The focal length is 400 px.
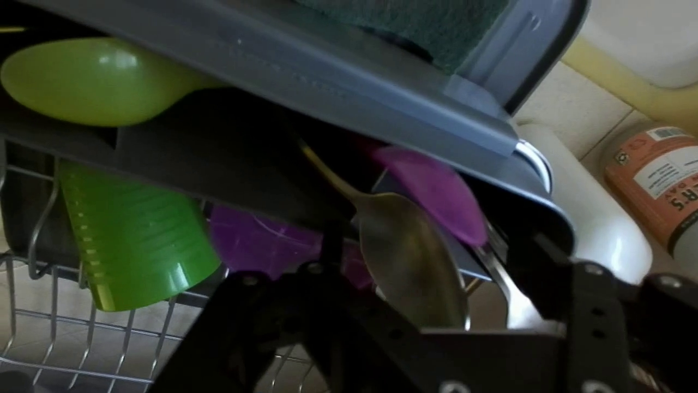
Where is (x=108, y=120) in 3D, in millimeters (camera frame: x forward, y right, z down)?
(132, -80, -26)

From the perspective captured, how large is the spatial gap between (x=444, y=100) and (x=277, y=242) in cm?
18.2

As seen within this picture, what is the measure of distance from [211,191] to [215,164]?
1.4 cm

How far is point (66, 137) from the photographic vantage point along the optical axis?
5.55 inches

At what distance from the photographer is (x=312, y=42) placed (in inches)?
6.00

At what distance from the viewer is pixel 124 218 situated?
217 mm

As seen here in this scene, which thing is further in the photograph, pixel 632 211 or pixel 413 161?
pixel 632 211

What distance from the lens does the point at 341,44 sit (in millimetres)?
164

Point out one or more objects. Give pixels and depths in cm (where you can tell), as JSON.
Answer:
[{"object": "silver wire dish rack", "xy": [77, 370]}, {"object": "glossy lime-yellow plastic spoon", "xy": [104, 82], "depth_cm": 12.1}, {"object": "grey plastic utensil holder", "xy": [326, 97], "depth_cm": 14.2}, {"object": "ribbed green plastic cup", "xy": [139, 235], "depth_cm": 21.9}, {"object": "glossy white pump bottle", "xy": [610, 223], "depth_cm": 23.0}, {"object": "orange-labelled pump bottle", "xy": [662, 180], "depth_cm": 28.1}]

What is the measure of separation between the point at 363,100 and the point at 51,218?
0.848ft

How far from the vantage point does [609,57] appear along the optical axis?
30.6 centimetres

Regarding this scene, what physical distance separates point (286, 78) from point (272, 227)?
178 millimetres

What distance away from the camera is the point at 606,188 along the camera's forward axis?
34.2cm

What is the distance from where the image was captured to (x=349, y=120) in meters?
0.14

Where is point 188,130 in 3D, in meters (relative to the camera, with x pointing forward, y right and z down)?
(0.167, -0.068, -0.028)

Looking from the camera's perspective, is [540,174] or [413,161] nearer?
[413,161]

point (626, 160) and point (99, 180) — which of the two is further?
point (626, 160)

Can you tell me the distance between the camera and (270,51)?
14.6 centimetres
